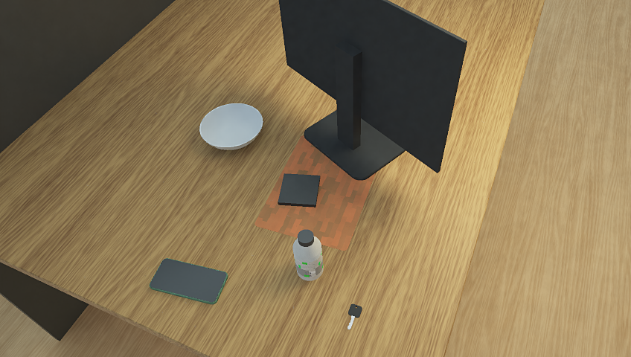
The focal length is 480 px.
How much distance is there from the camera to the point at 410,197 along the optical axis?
106.6 centimetres

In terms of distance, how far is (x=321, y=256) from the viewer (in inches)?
35.91

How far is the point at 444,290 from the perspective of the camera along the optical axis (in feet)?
3.02

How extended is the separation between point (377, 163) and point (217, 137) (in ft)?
1.35

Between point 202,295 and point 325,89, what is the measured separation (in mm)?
552

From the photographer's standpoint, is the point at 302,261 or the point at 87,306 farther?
the point at 87,306

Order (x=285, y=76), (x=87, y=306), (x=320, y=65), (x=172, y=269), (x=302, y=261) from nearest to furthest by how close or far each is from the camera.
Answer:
1. (x=302, y=261)
2. (x=172, y=269)
3. (x=320, y=65)
4. (x=285, y=76)
5. (x=87, y=306)

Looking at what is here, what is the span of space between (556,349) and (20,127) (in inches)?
66.99

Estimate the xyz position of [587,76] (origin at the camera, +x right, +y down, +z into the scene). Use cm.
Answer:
(132.9, -50.0, 234.6)

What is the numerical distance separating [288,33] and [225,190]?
1.327ft

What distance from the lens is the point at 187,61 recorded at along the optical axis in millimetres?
1443

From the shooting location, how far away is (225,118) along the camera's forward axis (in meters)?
1.25

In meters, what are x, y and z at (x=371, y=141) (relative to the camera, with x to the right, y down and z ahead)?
(0.137, -0.090, 1.169)

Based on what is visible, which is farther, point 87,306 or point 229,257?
point 87,306

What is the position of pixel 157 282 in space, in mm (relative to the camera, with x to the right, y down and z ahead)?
(-316, 207, 958)

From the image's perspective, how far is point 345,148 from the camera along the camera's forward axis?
3.806 ft

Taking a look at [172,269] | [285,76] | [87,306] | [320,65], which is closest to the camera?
[172,269]

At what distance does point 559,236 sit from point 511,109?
788 mm

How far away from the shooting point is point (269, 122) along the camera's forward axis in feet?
4.10

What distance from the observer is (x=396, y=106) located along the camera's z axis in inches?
38.13

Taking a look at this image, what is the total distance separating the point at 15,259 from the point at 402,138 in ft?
2.83

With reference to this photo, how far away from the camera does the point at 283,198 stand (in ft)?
3.52
